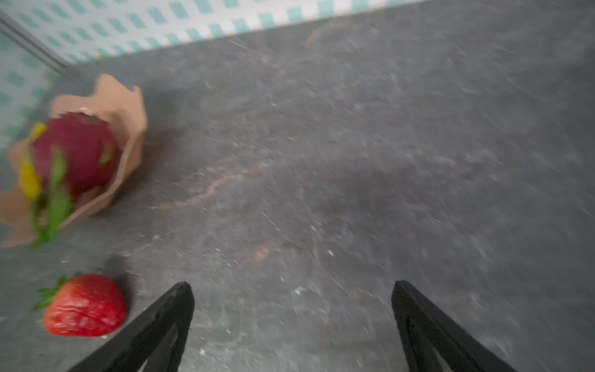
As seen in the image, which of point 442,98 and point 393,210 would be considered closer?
point 393,210

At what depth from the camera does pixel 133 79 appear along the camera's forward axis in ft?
1.469

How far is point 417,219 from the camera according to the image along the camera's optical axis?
8.13 inches

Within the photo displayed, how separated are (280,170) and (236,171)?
0.206ft

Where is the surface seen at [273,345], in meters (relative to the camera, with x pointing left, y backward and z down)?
(0.018, -0.197, 0.149)

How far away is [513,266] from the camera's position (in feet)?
0.574

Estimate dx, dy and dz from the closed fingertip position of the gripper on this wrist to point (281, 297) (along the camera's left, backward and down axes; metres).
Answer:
(0.010, -0.117, 0.063)

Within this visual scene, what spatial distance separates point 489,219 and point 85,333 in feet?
1.389

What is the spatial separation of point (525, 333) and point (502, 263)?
0.152ft

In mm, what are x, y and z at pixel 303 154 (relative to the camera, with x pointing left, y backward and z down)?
(-14, -268, -27)

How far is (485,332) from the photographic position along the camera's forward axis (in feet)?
0.538

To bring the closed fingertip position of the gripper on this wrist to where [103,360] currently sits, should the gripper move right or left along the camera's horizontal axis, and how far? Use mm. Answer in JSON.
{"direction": "left", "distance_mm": 50}

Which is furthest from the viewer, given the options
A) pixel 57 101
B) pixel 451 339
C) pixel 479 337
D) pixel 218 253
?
pixel 57 101

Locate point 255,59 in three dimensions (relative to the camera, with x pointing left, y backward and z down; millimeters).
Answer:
(65, -366, -193)

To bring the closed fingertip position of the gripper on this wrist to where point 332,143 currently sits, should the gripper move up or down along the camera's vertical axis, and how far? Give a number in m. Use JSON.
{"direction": "up", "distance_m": 0.090}

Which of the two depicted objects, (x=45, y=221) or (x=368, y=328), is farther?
(x=45, y=221)

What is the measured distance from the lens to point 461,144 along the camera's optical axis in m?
0.223

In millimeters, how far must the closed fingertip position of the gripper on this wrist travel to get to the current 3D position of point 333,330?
131

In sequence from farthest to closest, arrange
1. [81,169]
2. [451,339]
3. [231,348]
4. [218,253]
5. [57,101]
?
1. [57,101]
2. [81,169]
3. [218,253]
4. [231,348]
5. [451,339]

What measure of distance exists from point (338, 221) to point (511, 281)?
5.75 inches

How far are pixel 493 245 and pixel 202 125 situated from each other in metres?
0.381

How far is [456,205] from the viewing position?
0.664 ft

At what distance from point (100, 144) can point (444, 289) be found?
450 mm

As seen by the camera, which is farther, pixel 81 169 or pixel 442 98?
pixel 81 169

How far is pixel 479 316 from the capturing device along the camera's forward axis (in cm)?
16.8

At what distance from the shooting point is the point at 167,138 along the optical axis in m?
0.346

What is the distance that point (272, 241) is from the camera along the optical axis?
0.772 feet
